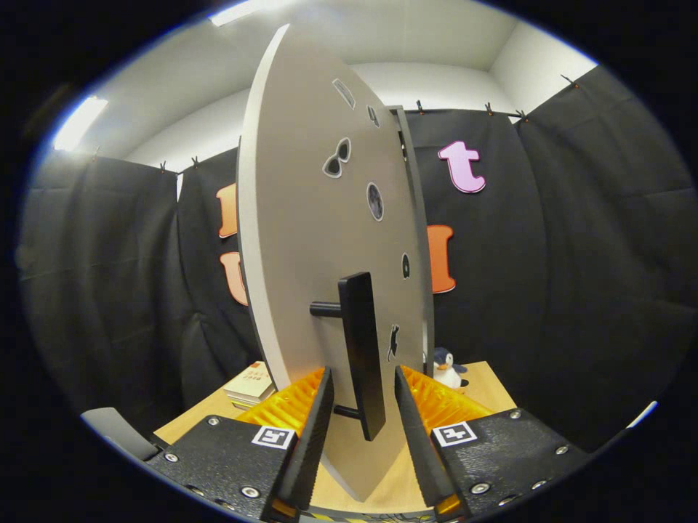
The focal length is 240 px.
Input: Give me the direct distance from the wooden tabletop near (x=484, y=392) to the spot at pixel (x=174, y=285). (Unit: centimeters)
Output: I get 151.1 centimeters.
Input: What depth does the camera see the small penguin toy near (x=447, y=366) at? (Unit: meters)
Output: It's roughly 0.719 meters from the lens.
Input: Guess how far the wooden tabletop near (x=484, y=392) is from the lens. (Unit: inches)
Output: Around 23.8 inches.
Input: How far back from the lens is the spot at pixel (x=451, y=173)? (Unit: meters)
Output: It's about 0.935 meters away.
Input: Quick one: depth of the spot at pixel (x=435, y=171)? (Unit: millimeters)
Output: Maybe 954 millimeters.
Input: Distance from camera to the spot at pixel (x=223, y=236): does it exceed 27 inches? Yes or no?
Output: yes
